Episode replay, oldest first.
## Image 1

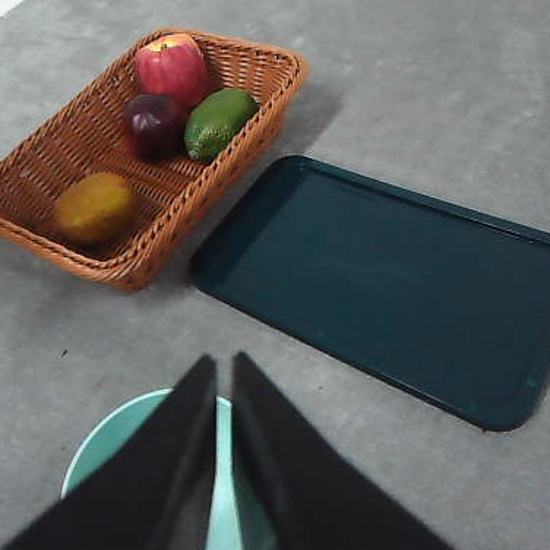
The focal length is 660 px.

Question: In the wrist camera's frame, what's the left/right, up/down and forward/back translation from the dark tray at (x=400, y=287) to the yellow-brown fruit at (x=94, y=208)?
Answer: Left 23.5 cm, up 5.9 cm, forward 5.1 cm.

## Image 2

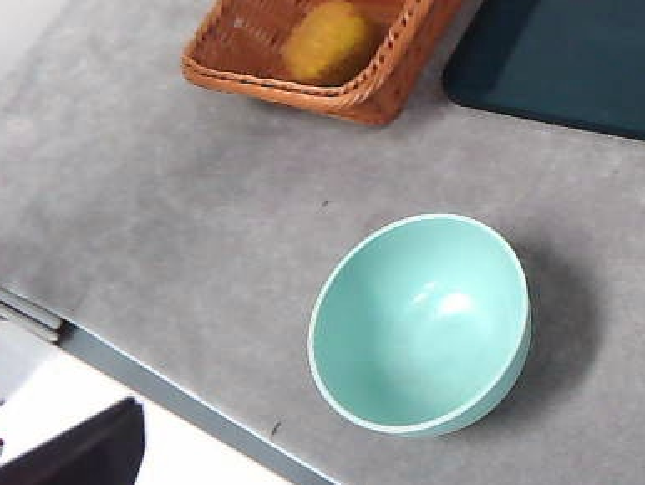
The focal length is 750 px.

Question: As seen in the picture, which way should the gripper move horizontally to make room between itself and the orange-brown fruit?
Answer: Right.

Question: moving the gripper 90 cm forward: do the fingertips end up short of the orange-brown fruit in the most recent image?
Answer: No.

